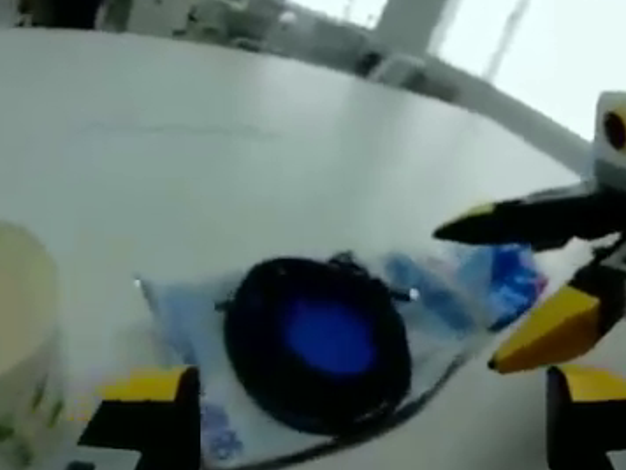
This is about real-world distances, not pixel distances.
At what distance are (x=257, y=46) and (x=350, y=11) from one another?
130.1 cm

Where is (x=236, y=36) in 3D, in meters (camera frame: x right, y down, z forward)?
(-0.673, -1.587, 2.693)

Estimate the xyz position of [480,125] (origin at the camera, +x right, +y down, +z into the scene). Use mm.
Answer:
(676, -445, 1366)

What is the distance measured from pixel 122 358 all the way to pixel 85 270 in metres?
0.069

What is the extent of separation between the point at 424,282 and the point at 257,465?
185mm

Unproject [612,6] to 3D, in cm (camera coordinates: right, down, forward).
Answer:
(180.6, -142.9, 141.9)

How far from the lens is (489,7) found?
214.2 cm

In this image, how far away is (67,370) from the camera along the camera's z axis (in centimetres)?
14.7

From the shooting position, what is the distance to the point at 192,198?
304 mm

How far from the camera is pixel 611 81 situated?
1568 mm

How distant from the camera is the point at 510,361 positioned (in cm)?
12.3

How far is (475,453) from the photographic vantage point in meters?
0.176

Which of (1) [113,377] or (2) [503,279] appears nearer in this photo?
(1) [113,377]

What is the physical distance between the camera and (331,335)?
0.703 feet

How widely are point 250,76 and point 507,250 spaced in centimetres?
62.2

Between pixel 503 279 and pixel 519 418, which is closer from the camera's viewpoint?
pixel 519 418

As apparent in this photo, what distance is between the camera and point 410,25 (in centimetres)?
264.8

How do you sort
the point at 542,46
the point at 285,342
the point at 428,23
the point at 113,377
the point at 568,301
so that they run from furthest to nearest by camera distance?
1. the point at 428,23
2. the point at 542,46
3. the point at 285,342
4. the point at 113,377
5. the point at 568,301

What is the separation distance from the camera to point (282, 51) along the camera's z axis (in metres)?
2.514

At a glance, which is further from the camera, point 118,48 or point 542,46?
point 542,46

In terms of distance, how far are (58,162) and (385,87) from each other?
4.104ft

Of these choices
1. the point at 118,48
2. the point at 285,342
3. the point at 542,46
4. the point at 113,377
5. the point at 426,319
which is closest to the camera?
the point at 113,377

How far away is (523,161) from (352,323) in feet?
3.587
